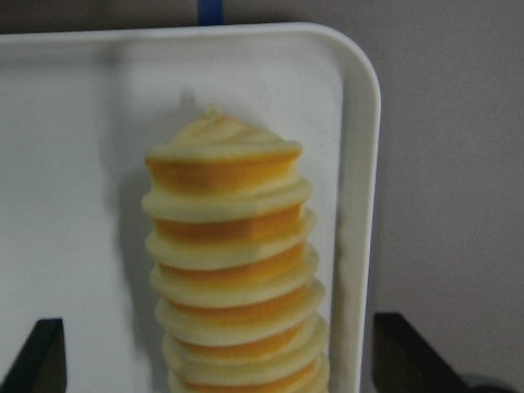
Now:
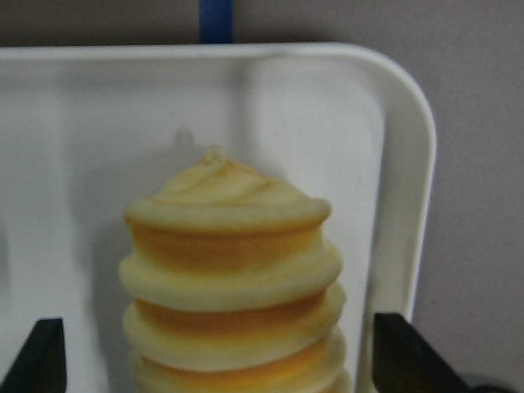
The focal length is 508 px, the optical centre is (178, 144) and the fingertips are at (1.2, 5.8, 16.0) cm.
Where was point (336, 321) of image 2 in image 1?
[309, 236]
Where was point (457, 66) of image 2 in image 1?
[396, 39]
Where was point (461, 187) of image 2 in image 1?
[405, 136]
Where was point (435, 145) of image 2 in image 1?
[380, 101]
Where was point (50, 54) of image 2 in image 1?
[87, 36]
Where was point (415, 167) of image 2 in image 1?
[367, 119]
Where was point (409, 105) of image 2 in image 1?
[359, 70]
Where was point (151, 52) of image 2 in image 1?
[162, 33]
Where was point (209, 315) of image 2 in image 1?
[212, 224]
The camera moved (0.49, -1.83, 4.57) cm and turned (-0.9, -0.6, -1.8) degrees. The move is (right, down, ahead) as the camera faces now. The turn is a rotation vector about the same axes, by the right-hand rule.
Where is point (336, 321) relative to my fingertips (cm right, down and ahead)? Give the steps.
Same point in image 1: (309, 236)
Lens distortion: small
Corrected for the turn = (309, 236) rotated by (0.9, 0.6, 1.8) degrees = (311, 232)
Parallax in y = 232 - 321 = -89 px
Pixels from centre = 232 - 144 = 88 px
Depth = (focal length · move down - pixels from centre · move ahead) / parallax = (508 · (-1.83) - 88 · 4.57) / (-89) = (-929.64 - 402.16) / (-89) = -1331.8 / (-89) = 15.0 cm
Right of the camera = (x - centre x) · depth / focal length = (336 - 178) · 15.0 / 508 = 4.7 cm
Down from the camera = (y - centre y) · depth / focal length = (321 - 144) · 15.0 / 508 = 5.2 cm
Offset = (right, down, depth) - fingertips = (4.7, 5.2, 15.0) - (1.2, 5.8, 16.0) = (3.5, -0.6, -1.0) cm
Is that point where the fingertips would close? maybe
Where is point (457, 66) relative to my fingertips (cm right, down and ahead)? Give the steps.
Same point in image 1: (396, 39)
Lens distortion: small
Corrected for the turn = (396, 39) rotated by (0.9, 0.6, 1.8) degrees = (406, 37)
Parallax in x = 406 - 457 = -51 px
Pixels from centre = 406 - 178 = 228 px
Depth = (focal length · move right - pixels from centre · move ahead) / parallax = (508 · 0.49 - 228 · 4.57) / (-51) = (248.92 - 1041.96) / (-51) = -793.04 / (-51) = 15.5 cm
Right of the camera = (x - centre x) · depth / focal length = (457 - 178) · 15.5 / 508 = 8.5 cm
Down from the camera = (y - centre y) · depth / focal length = (66 - 144) · 15.5 / 508 = -2.4 cm
Offset = (right, down, depth) - fingertips = (8.5, -2.4, 15.5) - (1.2, 5.8, 16.0) = (7.3, -8.2, -0.5) cm
Is that point where the fingertips would close? no
